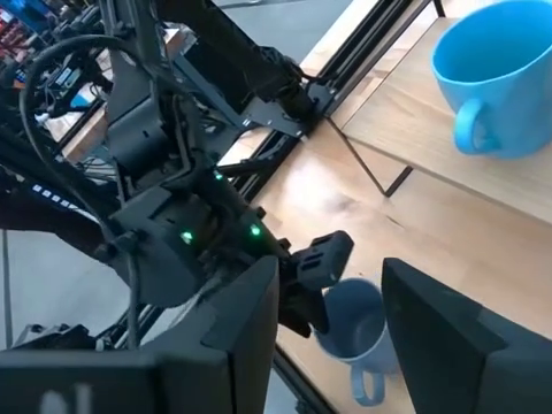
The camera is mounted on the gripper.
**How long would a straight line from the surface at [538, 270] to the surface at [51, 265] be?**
About 3540 mm.

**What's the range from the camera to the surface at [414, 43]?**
About 465 mm.

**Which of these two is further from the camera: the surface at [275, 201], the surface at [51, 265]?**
The surface at [51, 265].

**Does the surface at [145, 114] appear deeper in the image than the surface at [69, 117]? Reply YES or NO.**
NO.

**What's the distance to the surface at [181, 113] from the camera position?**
About 298 mm.

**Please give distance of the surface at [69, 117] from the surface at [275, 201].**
About 1747 mm.

